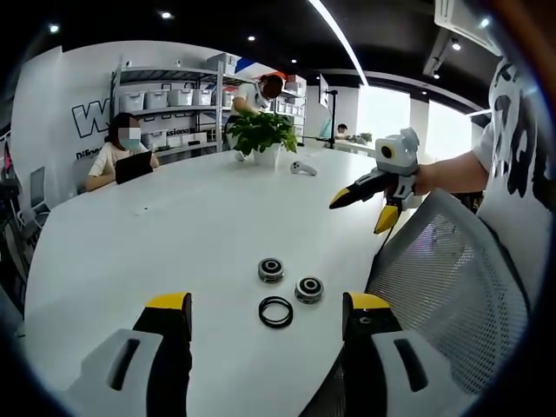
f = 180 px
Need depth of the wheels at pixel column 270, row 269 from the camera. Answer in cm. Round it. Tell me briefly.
Roughly 28 cm from the viewpoint.
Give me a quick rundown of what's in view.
A big white table fills most of the view, with a few small round parts near the gripper and a potted plant towards the far end. A masked person sits at the left with a dark laptop or tablet, another stands behind the plant, and an arm at the right has a yellow-tipped gripper on the hand. Shelves with bins line the back wall under a black ceiling.
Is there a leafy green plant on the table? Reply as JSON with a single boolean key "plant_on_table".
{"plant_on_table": true}
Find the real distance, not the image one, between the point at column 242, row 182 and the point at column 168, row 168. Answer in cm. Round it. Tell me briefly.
Roughly 57 cm in a straight line.
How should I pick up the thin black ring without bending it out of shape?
Grip it lightly across its outer edges, keeping the fingertips low to the table.
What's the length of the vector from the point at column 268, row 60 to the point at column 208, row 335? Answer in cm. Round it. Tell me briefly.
Straight line: 466 cm.
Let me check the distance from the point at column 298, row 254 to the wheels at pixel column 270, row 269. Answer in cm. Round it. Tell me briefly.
Roughly 8 cm in a straight line.
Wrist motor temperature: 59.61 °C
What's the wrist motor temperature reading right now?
59.61 °C
